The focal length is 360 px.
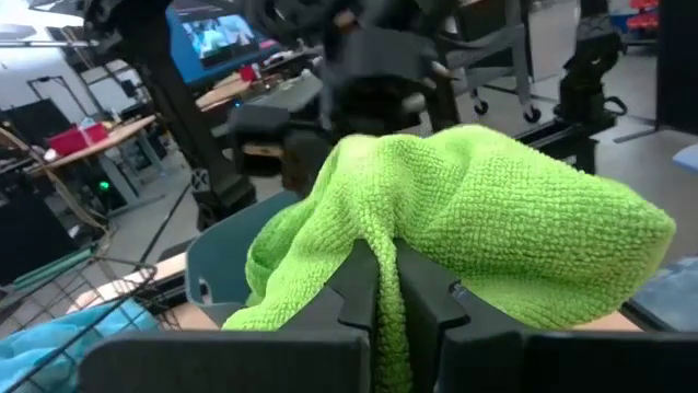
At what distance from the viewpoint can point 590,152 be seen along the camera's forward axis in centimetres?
57.7

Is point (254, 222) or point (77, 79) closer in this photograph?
point (254, 222)

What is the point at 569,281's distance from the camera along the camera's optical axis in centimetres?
10.2

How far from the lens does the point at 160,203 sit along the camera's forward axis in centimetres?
434.1

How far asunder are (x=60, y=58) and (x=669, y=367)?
593.9 centimetres

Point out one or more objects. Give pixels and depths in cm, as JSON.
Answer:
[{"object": "green towel", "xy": [384, 253], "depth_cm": 9.3}]

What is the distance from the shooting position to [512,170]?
10.9 cm

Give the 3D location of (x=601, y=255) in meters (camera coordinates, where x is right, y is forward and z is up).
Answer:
(0.070, 0.096, -0.016)

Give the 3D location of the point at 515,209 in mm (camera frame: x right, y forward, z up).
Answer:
(48, 102, -4)

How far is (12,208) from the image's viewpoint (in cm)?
345.3

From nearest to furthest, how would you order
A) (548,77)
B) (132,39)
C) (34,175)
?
(132,39), (548,77), (34,175)

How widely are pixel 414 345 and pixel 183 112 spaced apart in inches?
18.87

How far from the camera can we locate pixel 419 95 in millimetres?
244

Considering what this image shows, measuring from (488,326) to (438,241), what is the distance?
4.9 cm

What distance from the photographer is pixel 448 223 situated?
10.6 cm

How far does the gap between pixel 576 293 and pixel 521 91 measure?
3.010 m

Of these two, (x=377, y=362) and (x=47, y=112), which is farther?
(x=47, y=112)

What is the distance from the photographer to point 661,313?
0.305 meters
